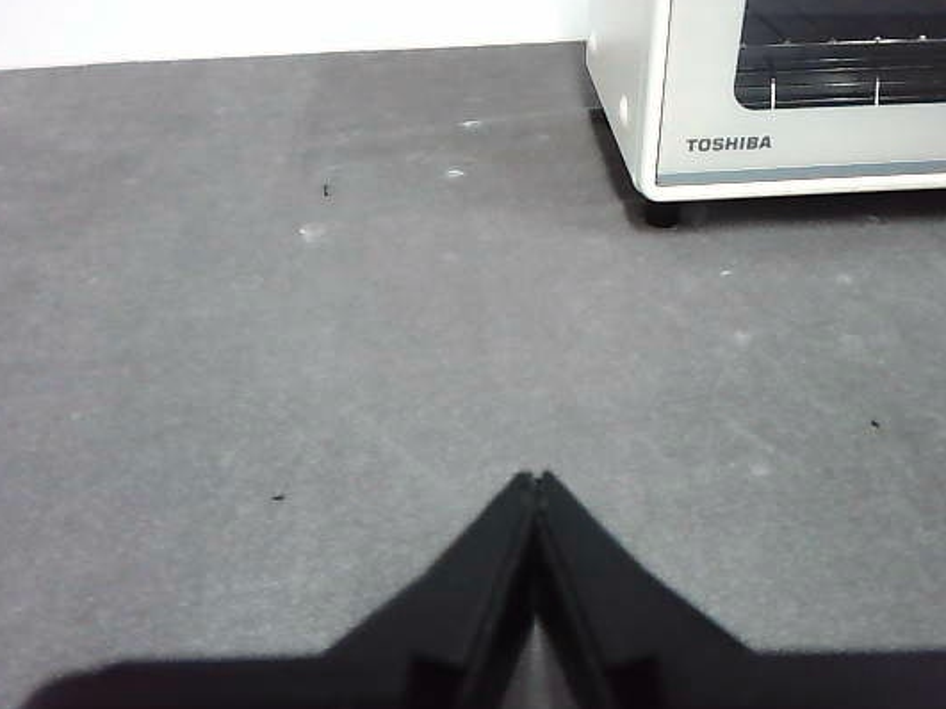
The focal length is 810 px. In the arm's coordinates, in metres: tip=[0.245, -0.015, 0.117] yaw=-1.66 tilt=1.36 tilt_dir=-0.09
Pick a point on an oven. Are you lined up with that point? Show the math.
Oven: at (841, 52)
Going straight down, the gripper lands: below the picture
Error right in the picture: about 0.138 m
Error up in the picture: about 0.288 m
Picture right, in the arm's axes = (cos(yaw), sin(yaw)) = (cos(-1.66), sin(-1.66)) = (-0.089, -0.996)
Picture up, in the arm's axes = (-sin(yaw), cos(yaw)) = (0.996, -0.089)
Move = error right * picture right + error up * picture up = 0.138 * (-0.089, -0.996) + 0.288 * (0.996, -0.089) = (0.275, -0.163) m
Goal = tip + move = (0.245, -0.015) + (0.275, -0.163) = (0.520, -0.178) m
Length of the move = sqrt(0.275^2 + (-0.163)^2) = 0.320 m
Lined up (within 0.02 m)? 0.320 >= 0.02, so no
